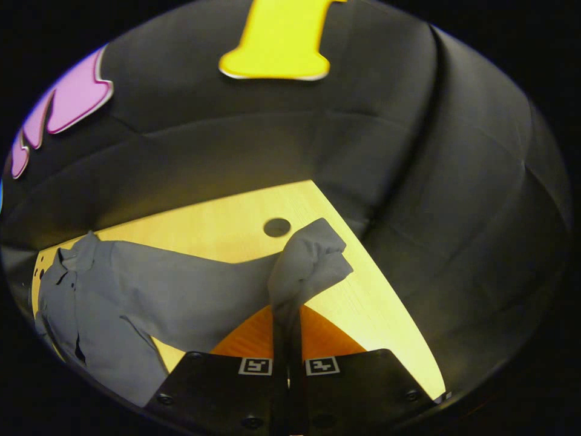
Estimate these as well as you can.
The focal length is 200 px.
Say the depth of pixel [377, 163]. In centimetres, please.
42.6 centimetres
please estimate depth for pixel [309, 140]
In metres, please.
0.345 metres
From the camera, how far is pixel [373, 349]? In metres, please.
0.168 metres
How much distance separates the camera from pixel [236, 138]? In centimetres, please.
29.1 centimetres
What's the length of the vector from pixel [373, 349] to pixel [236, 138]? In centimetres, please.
39.9 centimetres
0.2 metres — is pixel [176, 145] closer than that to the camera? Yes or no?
no
